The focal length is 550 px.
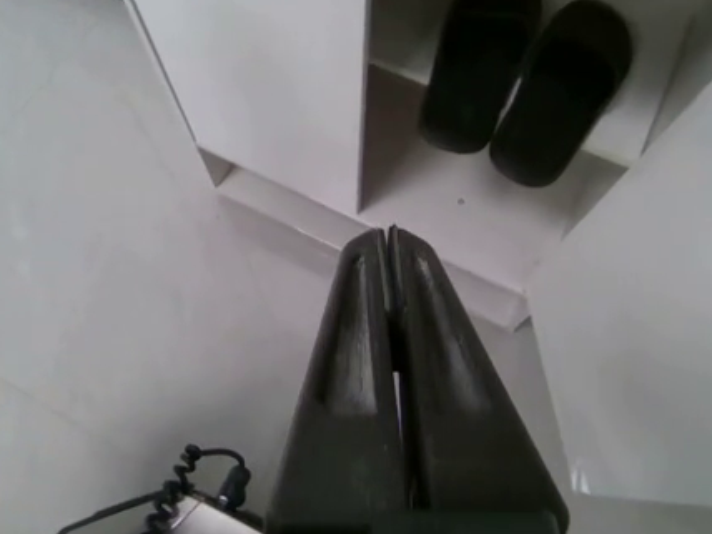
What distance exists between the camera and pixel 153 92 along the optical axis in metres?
1.014

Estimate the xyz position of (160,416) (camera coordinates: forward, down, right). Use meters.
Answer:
(0.816, 0.228, -0.299)

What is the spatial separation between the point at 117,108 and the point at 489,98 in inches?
29.51

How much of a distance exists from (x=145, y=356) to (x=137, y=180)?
12.59 inches

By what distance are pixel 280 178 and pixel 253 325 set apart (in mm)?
234

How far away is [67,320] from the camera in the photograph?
866 mm

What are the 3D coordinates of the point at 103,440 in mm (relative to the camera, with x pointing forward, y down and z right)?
(808, 262, -383)

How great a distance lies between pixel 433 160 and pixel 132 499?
66.9 centimetres

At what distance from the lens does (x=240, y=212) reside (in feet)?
2.980

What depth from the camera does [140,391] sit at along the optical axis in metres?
0.828

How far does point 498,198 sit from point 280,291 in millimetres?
368

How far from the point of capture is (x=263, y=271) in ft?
2.896

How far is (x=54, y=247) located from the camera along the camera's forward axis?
91.1cm

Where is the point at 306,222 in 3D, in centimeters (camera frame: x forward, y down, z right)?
(89.7, -7.4, -8.3)

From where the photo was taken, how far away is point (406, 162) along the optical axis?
82.1 centimetres

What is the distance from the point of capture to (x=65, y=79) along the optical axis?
3.416 feet

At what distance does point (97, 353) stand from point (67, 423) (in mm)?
112

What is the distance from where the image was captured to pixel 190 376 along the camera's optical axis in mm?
832
